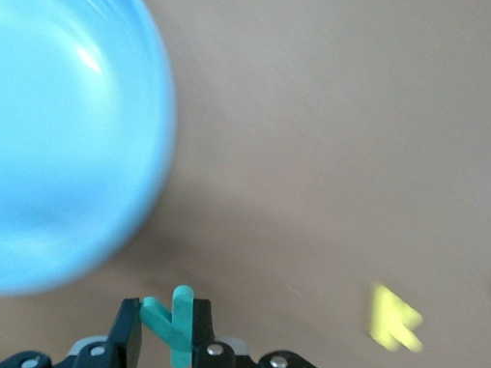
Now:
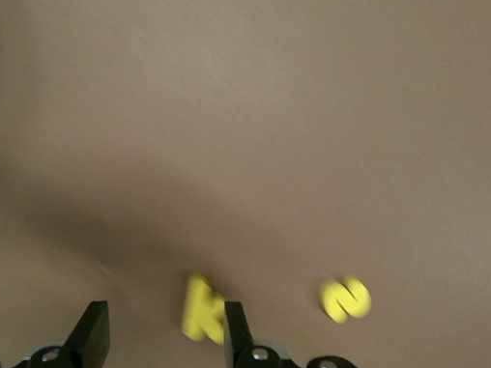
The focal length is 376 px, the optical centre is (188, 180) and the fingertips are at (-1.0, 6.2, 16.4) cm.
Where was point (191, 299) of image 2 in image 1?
[378, 308]
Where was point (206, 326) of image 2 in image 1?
[397, 334]
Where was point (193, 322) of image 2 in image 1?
[384, 330]
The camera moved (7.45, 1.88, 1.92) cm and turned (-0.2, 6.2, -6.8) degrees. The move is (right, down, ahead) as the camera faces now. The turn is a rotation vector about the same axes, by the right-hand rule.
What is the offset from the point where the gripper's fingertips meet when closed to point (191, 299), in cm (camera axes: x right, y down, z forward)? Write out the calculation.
Same point in image 1: (378, 308)
Lens distortion: small
Without the rotation = (378, 308) rotated by (0.2, -6.2, 6.8) degrees = (314, 319)
Disparity in x = 314 - 191 = 123 px
Pixels from centre = 314 - 188 = 126 px
Depth = (focal length * move right - pixels from centre * move ahead) / disparity = (376 * 7.45 - 126 * 1.92) / 123 = (2801.2 - 241.92) / 123 = 2559.28 / 123 = 20.8 cm
Right of the camera = (x - centre x) * depth / focal length = (191 - 188) * 20.8 / 376 = 0.2 cm
Down from the camera = (y - centre y) * depth / focal length = (299 - 180) * 20.8 / 376 = 6.6 cm
From the fingertips = (right, down, depth) - fingertips = (0.2, 6.6, 20.8) - (-1.0, 6.2, 16.4) = (1.2, 0.4, 4.4) cm
Between the fingers? no
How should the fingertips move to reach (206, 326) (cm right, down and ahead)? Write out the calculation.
Same point in image 1: (397, 334)
Lens distortion: small
Without the rotation = (397, 334) rotated by (0.2, -6.2, 6.8) degrees = (328, 345)
Disparity in x = 328 - 206 = 122 px
Pixels from centre = 328 - 188 = 140 px
Depth = (focal length * move right - pixels from centre * move ahead) / disparity = (376 * 7.45 - 140 * 1.92) / 122 = (2801.2 - 268.8) / 122 = 2532.4 / 122 = 20.8 cm
Right of the camera = (x - centre x) * depth / focal length = (206 - 188) * 20.8 / 376 = 1.0 cm
Down from the camera = (y - centre y) * depth / focal length = (326 - 180) * 20.8 / 376 = 8.1 cm
From the fingertips = (right, down, depth) - fingertips = (1.0, 8.1, 20.8) - (-1.0, 6.2, 16.4) = (2.0, 1.9, 4.4) cm
Between the fingers? no
